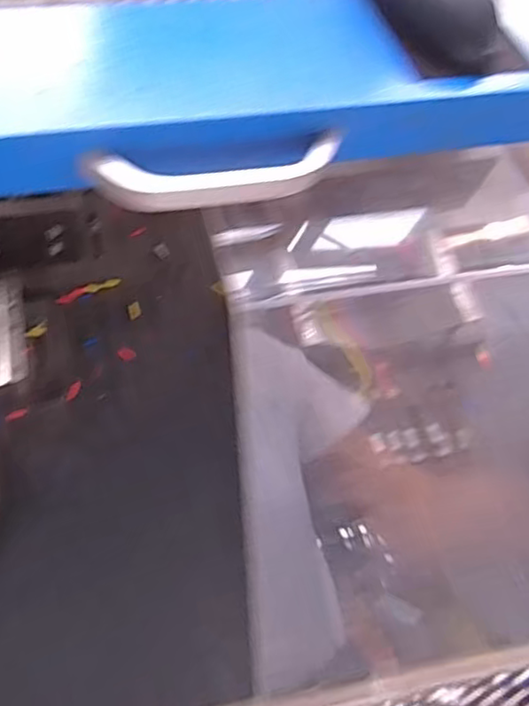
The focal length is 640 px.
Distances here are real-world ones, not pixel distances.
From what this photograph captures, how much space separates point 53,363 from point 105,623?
0.21 metres

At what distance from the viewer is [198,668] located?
0.58m

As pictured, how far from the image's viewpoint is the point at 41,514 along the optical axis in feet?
1.83

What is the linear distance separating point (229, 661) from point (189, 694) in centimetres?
3.9

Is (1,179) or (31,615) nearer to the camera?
(1,179)

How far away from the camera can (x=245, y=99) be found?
32.8cm

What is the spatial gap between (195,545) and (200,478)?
53mm

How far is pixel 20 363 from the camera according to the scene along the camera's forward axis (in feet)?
1.78

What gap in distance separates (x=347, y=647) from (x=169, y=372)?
0.27 metres

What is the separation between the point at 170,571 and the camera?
1.962 ft

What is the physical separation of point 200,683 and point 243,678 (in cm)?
3.4

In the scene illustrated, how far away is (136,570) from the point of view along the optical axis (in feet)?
1.92

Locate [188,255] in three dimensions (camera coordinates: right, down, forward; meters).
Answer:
(-0.086, -0.109, 0.684)

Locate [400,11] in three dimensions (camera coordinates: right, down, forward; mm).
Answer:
(79, -200, 355)

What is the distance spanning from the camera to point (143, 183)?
1.000ft

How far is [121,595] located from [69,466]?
0.351 feet

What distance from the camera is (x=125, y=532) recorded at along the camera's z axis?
0.59 m

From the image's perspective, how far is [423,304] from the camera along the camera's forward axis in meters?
0.66

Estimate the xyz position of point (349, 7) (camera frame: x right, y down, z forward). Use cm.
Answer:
(5.2, -21.1, 36.5)
